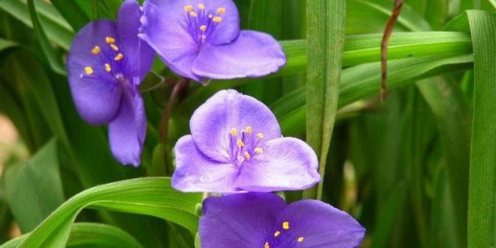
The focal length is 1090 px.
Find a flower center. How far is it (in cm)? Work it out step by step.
Position in the image: (106, 61)
Edges: (95, 77), (115, 39)
Span in the image = √((115 - 95)² + (77 - 39)²) = 43 px
True span ≈ 1.2 cm
Distance from the camera = focal length · true span / span in the image = 1090 · 1.2 / 43 = 30.4 cm
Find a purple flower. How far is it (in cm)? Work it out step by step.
Position in the image: (240, 150)
Edges: (180, 140), (317, 163)
Span in the image = √((317 - 180)² + (163 - 140)²) = 139 px
True span ≈ 3.4 cm
Distance from the camera = focal length · true span / span in the image = 1090 · 3.4 / 139 = 26.7 cm
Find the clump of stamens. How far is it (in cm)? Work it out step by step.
Position in the image: (203, 20)
Edges: (190, 32), (221, 6)
Span in the image = √((221 - 190)² + (32 - 6)²) = 40 px
True span ≈ 1.1 cm
Distance from the camera = focal length · true span / span in the image = 1090 · 1.1 / 40 = 30.0 cm
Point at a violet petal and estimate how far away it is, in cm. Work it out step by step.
Position in the image: (93, 74)
Edges: (89, 23), (96, 124)
Span in the image = √((96 - 89)² + (124 - 23)²) = 101 px
True span ≈ 2.9 cm
Distance from the camera = focal length · true span / span in the image = 1090 · 2.9 / 101 = 31.3 cm
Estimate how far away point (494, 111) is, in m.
0.29
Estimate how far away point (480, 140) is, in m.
0.29
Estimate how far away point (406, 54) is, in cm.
29.9
